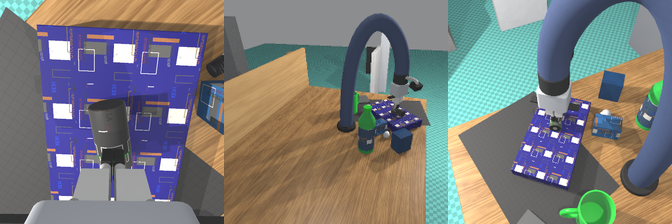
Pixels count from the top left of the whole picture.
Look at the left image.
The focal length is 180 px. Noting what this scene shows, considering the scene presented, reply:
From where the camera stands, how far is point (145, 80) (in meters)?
0.16

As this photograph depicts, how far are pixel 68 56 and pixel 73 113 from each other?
0.173 feet

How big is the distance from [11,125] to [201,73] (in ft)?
0.76

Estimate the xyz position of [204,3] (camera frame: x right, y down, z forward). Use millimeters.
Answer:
(92, -107, 176)

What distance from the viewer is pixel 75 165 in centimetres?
19.4

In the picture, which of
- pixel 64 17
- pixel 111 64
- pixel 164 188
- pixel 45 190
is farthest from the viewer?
pixel 45 190

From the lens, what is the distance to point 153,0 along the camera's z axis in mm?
175

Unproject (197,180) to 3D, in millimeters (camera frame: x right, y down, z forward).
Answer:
(119, 95, 246)

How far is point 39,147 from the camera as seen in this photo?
9.02 inches

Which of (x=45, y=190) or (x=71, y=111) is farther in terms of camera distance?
(x=45, y=190)

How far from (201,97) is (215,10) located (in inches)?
3.48

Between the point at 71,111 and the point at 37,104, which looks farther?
the point at 37,104

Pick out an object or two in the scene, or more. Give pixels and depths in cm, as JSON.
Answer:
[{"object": "box", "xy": [128, 76], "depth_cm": 16.2}, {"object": "battery", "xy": [111, 128], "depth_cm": 14.3}]

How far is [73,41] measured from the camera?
0.501ft

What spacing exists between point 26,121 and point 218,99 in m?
0.21

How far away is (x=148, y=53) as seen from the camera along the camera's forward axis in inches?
6.13

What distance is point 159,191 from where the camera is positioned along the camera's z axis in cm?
20.5

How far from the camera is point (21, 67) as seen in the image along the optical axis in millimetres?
196
